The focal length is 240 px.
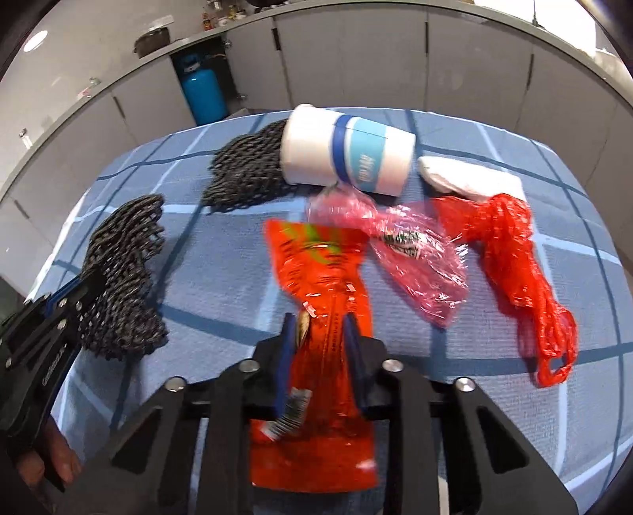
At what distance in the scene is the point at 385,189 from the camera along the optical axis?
0.166 meters

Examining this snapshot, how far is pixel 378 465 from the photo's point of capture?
9.0cm

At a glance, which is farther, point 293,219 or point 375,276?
point 293,219

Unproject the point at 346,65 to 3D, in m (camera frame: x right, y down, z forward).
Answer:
(0.145, -0.957, 0.912)

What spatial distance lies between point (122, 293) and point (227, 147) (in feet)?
0.591

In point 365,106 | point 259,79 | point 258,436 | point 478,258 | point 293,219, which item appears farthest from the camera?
point 259,79

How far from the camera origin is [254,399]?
0.209 ft

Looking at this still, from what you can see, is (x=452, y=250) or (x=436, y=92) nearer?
(x=452, y=250)

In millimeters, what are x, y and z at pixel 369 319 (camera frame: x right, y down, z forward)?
(29, 33, 131)

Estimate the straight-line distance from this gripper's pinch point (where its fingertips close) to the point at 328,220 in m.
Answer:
0.064

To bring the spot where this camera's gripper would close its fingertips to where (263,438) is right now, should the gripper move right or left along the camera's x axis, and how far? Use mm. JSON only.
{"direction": "left", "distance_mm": 27}

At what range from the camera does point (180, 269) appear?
181 millimetres

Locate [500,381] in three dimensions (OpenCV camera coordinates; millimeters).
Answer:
(109, 72, 101)

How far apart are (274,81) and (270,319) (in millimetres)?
1598

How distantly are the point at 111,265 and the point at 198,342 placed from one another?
3.40 inches

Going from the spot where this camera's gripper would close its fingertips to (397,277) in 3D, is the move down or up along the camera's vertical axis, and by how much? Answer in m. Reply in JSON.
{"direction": "up", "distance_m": 0.026}

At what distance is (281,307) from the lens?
14.8cm

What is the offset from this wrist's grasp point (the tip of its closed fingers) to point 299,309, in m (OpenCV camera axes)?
(-0.012, -0.007, 0.017)

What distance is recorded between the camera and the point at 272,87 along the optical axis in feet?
4.167

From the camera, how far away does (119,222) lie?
0.443ft

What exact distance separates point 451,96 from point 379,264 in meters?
1.060

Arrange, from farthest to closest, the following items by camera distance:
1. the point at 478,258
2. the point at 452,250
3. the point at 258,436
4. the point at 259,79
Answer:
the point at 259,79, the point at 478,258, the point at 452,250, the point at 258,436

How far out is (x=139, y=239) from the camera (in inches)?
5.61

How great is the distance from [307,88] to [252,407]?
1503 millimetres

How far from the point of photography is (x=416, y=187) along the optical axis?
191mm

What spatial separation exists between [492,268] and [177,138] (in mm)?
492

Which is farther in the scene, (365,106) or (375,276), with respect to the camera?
(365,106)
